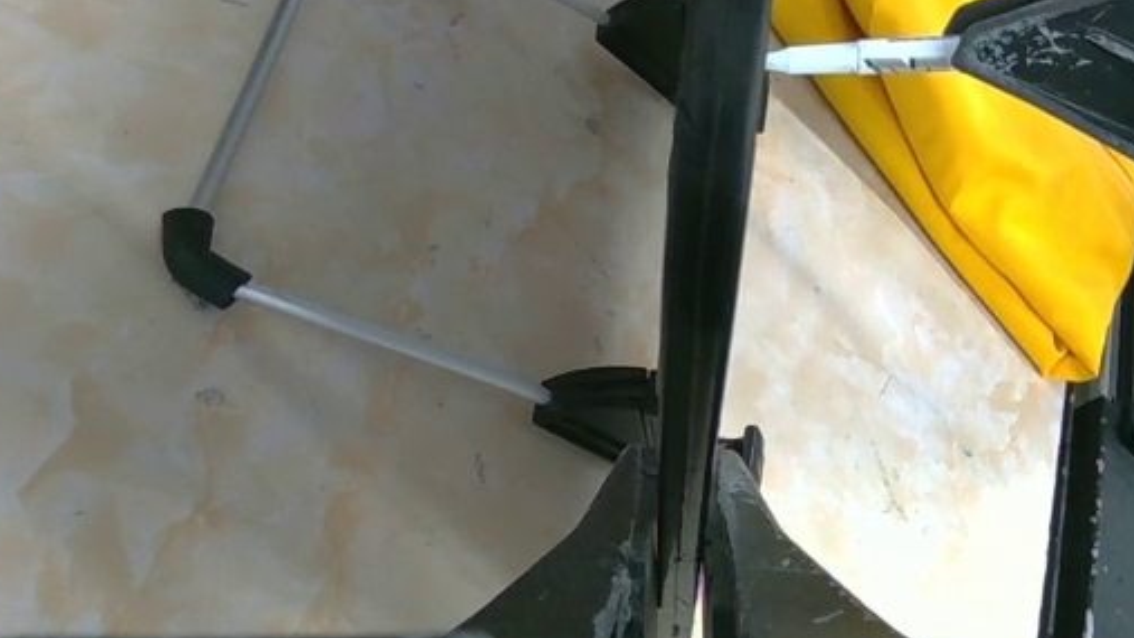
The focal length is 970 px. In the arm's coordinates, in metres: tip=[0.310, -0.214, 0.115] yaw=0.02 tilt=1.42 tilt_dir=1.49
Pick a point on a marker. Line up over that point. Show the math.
Marker: at (864, 57)
Spot straight below the gripper: (417, 624)
Gap right in the image ≈ 0.081 m
Gap up in the image ≈ 0.159 m
Image right, in the arm's axes = (cos(yaw), sin(yaw)) = (cos(0.02), sin(0.02)) = (1.000, 0.020)
Image up, in the arm's axes = (-sin(yaw), cos(yaw)) = (-0.020, 1.000)
Move = gap right * image right + gap up * image up = 0.081 * (1.000, 0.020) + 0.159 * (-0.020, 1.000) = (0.078, 0.161) m
Target = tip + move = (0.310, -0.214) + (0.078, 0.161) = (0.388, -0.053) m
Length of the move = sqrt(0.078^2 + 0.161^2) = 0.179 m
Lined up before moving (within 0.02 m)? 0.179 >= 0.02, so no
